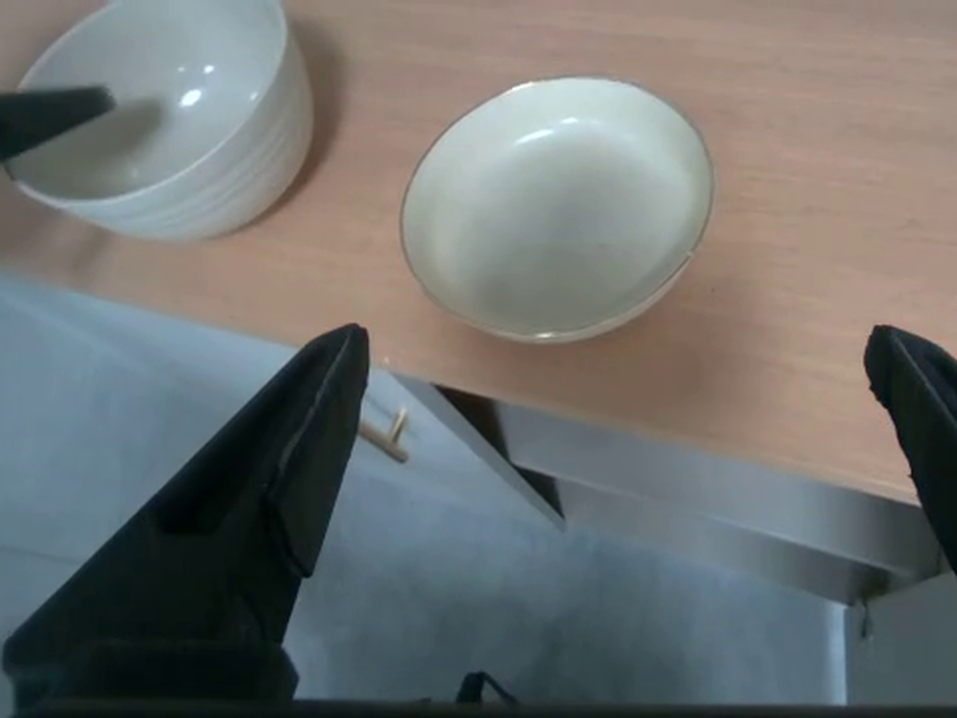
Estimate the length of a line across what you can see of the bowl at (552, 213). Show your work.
Physical size ≈ 13.7 cm
Opposite edges: (482, 328), (632, 85)
Apparent size = √((632 - 482)² + (328 - 85)²) = 286 px
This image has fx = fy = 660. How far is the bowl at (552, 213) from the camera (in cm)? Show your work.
Depth = focal length · physical size / apparent size = 660 · 13.7 / 286 = 31.6 cm
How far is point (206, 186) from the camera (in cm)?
27.6
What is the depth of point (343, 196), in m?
0.345
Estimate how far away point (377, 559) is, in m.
1.060
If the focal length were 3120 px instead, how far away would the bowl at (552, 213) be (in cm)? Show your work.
Depth = focal length · physical size / apparent size = 3120 · 13.7 / 286 = 149.5 cm
